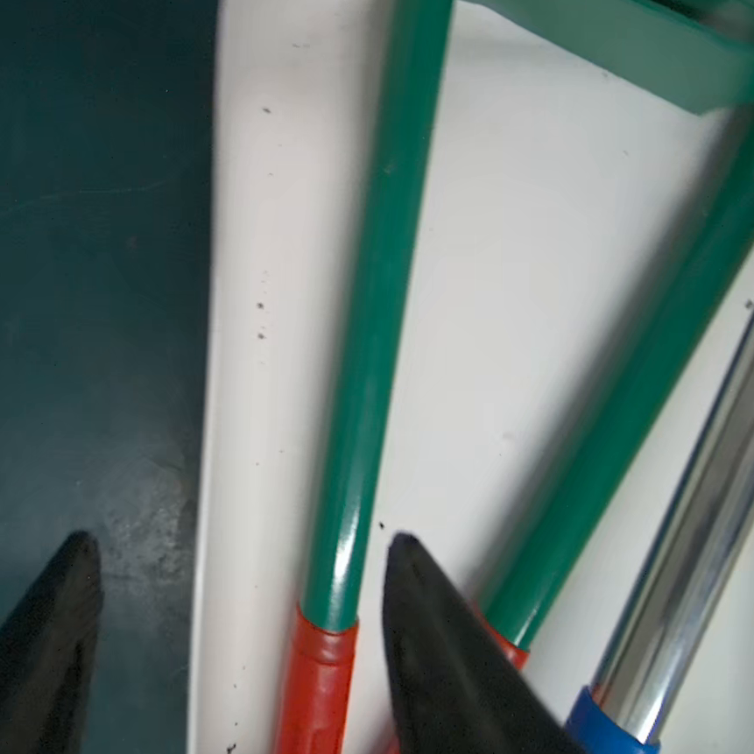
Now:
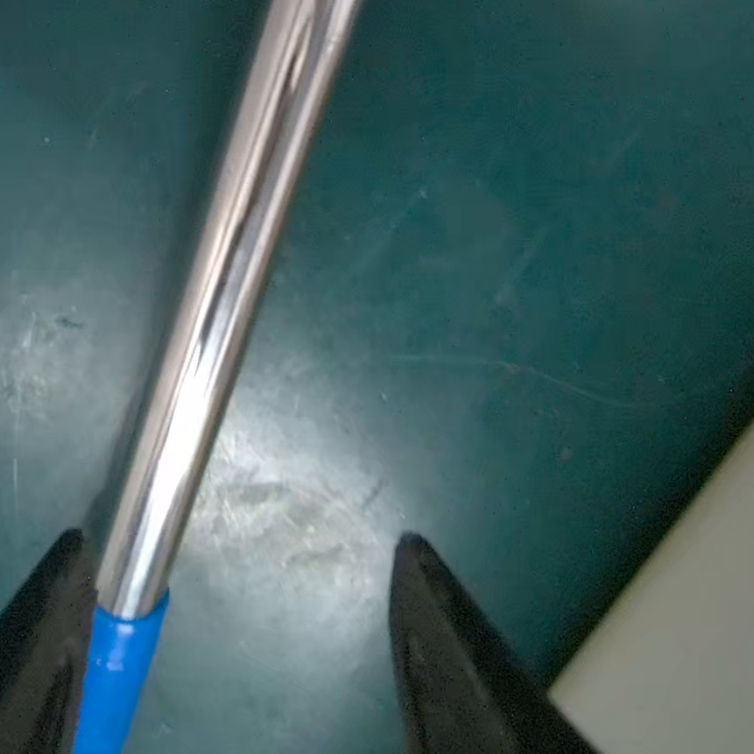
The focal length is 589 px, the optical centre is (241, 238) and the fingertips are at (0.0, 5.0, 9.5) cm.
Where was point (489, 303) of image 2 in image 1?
[11, 161]
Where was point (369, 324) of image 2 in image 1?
out of view
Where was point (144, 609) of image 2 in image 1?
out of view
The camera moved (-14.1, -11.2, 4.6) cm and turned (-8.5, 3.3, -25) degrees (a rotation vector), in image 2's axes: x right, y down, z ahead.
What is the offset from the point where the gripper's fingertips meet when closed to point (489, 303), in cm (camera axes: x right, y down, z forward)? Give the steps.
Same point in image 1: (11, 161)
Lens distortion: small
Without the rotation = (11, 161) rotated by (8.5, -3.3, 25) degrees = (39, -36)
Disparity in x = 39 - 489 = -450 px
Pixels from centre = 39 - 241 = -202 px
Depth = (focal length * move right - pixels from centre * move ahead) / disparity = (589 * (-14.1) - (-202) * 4.6) / (-450) = (-8304.9 - (-929.2)) / (-450) = -7375.7 / (-450) = 16.4 cm
Right of the camera = (x - centre x) * depth / focal length = (489 - 241) * 16.4 / 589 = 6.9 cm
Down from the camera = (y - centre y) * depth / focal length = (303 - 238) * 16.4 / 589 = 1.8 cm
Offset = (right, down, depth) - fingertips = (6.9, 1.8, 16.4) - (0.0, 5.0, 9.5) = (6.9, -3.2, 6.9) cm
Between the fingers? no
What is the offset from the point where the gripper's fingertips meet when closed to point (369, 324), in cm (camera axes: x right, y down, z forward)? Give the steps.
Same point in image 1: out of view, so can't triangulate
Estimated depth: about 16.3 cm
Right of the camera: about 3.6 cm
Down from the camera: about 2.2 cm
Offset = (right, down, depth) - fingertips = (3.6, 2.2, 16.3) - (0.0, 5.0, 9.5) = (3.6, -2.8, 6.8) cm
Between the fingers? no
